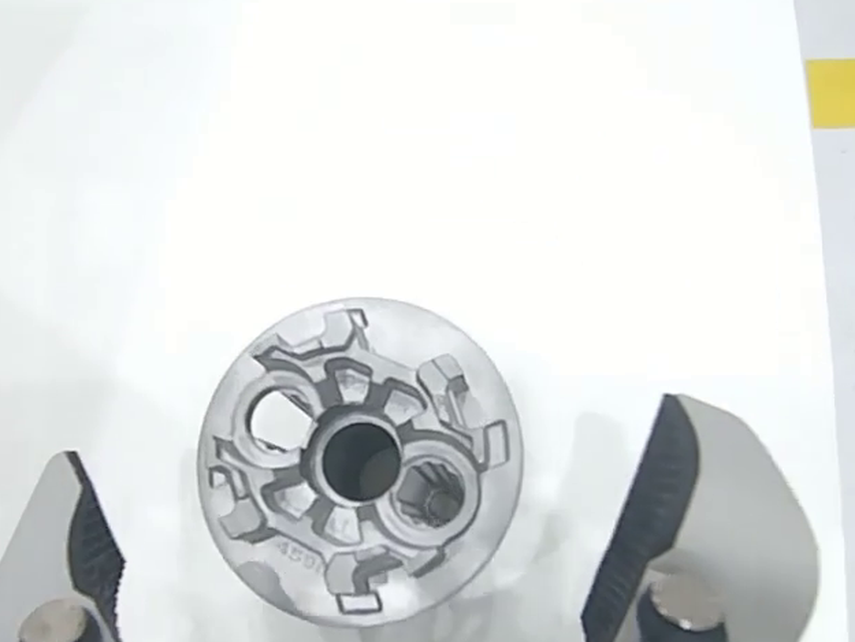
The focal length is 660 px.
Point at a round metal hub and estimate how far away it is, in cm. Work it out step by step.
Position in the image: (360, 444)
Edges: (352, 300), (368, 624)
Size in the image = √((368 − 352)² + (624 − 300)²) = 324 px
True size ≈ 5.3 cm
Distance from the camera = focal length × true size ÷ size in the image = 660 × 5.3 ÷ 324 = 10.8 cm
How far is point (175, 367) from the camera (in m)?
0.186
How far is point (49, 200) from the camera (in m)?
0.203
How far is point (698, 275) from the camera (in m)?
0.165
